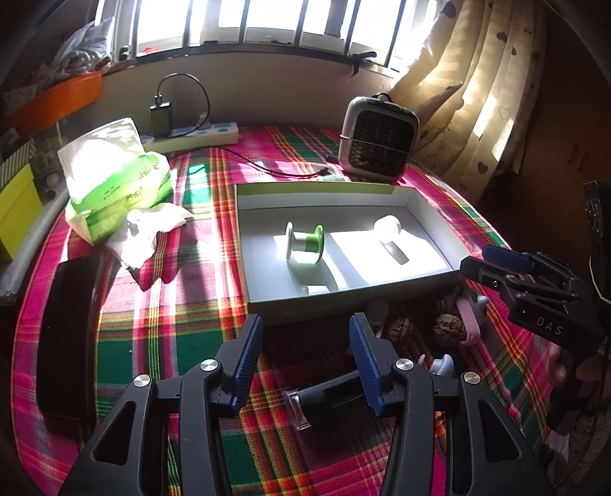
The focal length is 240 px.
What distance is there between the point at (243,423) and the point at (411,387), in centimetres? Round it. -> 11cm.
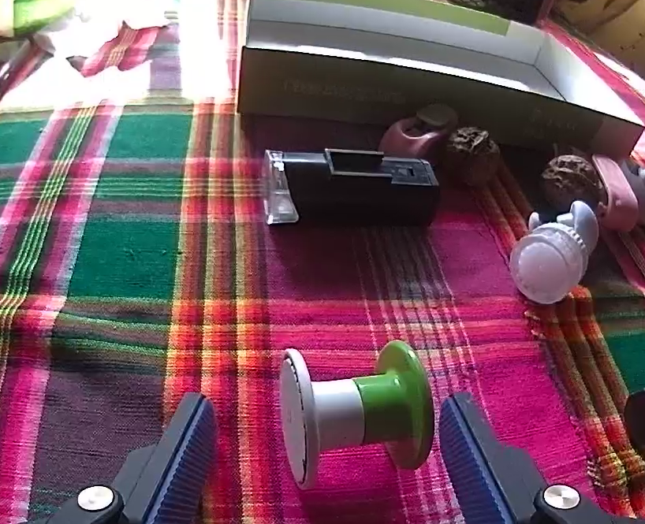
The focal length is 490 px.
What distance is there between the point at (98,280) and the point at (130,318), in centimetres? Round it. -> 2cm.
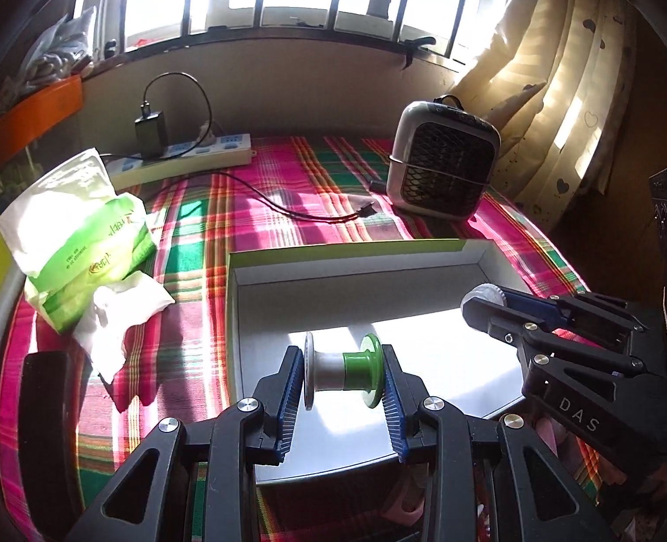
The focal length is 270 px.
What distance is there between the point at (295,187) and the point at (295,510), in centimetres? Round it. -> 32cm.
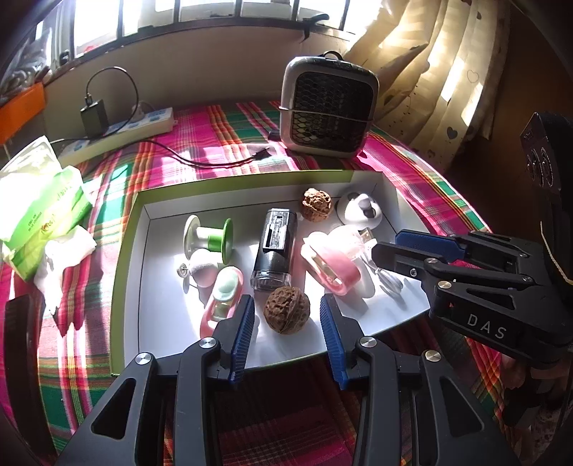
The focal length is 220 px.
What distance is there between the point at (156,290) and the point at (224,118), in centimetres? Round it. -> 34cm.
